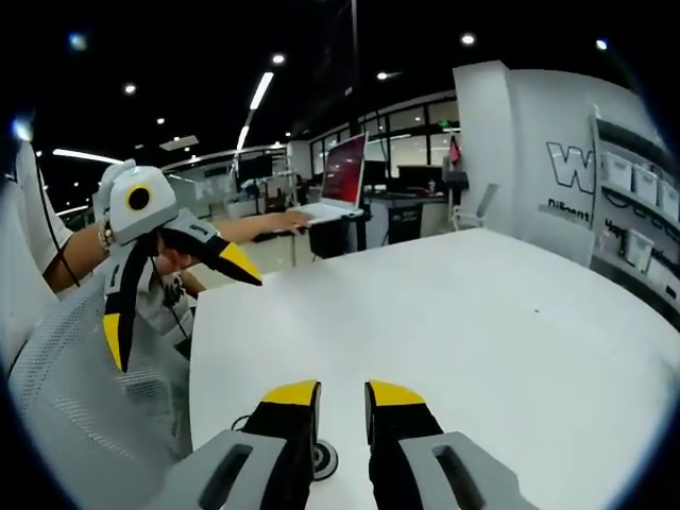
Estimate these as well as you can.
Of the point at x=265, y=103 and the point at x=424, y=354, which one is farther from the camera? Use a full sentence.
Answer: When the point at x=424, y=354 and the point at x=265, y=103 are compared by camera distance, the farther is the point at x=265, y=103.
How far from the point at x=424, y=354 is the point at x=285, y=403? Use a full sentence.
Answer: The distance separating the point at x=285, y=403 and the point at x=424, y=354 is roughly 249 millimetres.
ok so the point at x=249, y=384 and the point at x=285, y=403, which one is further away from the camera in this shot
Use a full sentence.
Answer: Out of the point at x=249, y=384 and the point at x=285, y=403, the one further from the camera is the point at x=249, y=384.
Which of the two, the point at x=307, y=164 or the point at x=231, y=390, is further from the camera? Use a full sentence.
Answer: Of the point at x=307, y=164 and the point at x=231, y=390, the one with the larger depth is the point at x=307, y=164.
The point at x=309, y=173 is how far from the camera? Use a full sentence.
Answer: The depth of the point at x=309, y=173 is 4940 millimetres.
